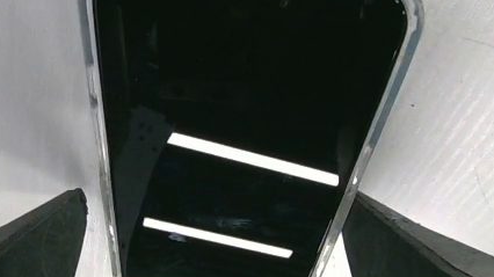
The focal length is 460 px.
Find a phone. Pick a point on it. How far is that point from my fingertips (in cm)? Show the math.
Where the fingertips would meet: pixel (212, 199), depth ≈ 14.9 cm
Phone: pixel (249, 63), depth ≈ 10.4 cm
Forward = object depth − fingertip depth = 10.4 − 14.9 = -4.5 cm
Right of the fingertips ≈ 0.9 cm
Down from the fingertips ≈ -3.6 cm
Total distance = √(forward² + right² + down²) = √((-4.5)² + 0.9² + (-3.6)²) = 5.8 cm
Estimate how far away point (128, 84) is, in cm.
10.9
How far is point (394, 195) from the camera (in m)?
0.143
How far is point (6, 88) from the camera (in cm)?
12.6
